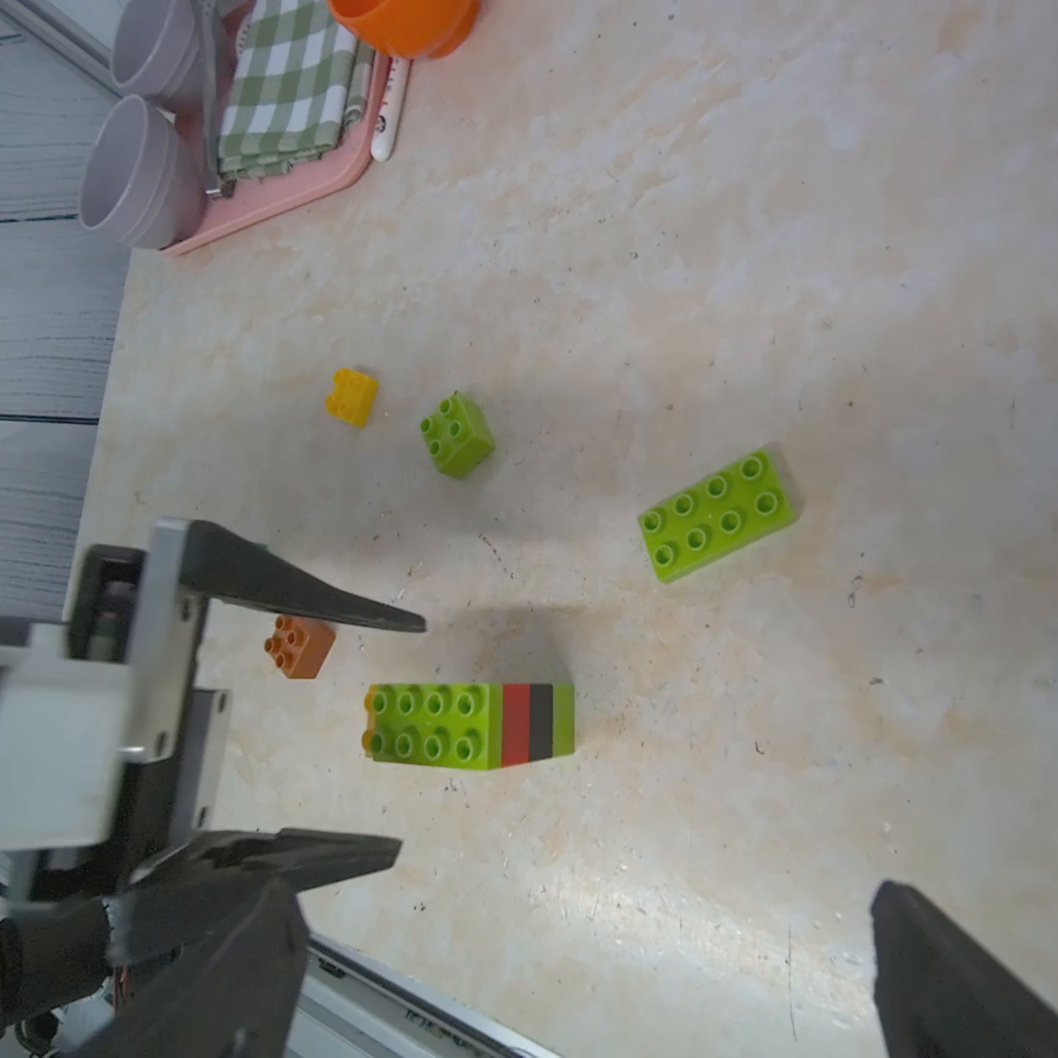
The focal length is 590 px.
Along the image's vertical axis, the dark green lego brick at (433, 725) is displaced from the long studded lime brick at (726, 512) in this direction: down.
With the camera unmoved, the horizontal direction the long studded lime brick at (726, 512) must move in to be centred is left.
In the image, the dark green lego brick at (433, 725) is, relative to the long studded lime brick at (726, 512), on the left.
